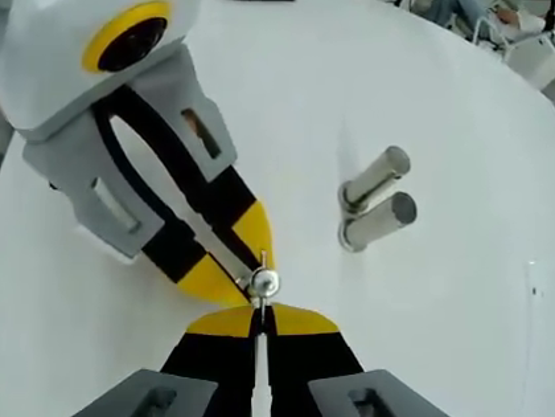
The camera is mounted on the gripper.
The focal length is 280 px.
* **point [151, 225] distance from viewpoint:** 10.6 cm
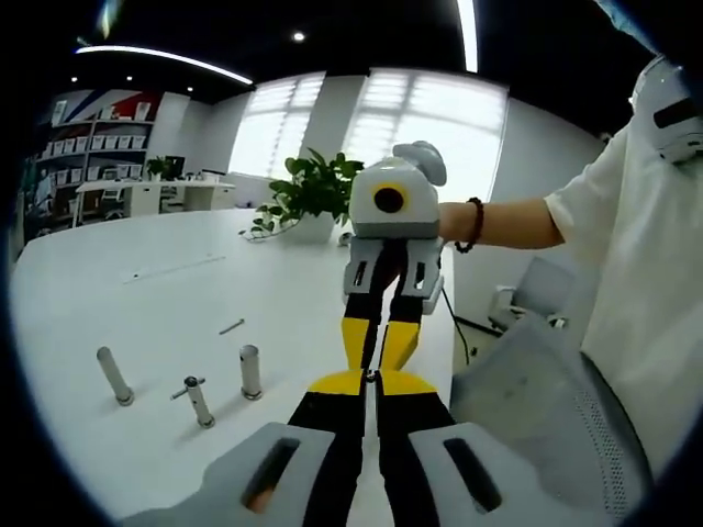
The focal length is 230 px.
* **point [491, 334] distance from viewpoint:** 219.8 cm
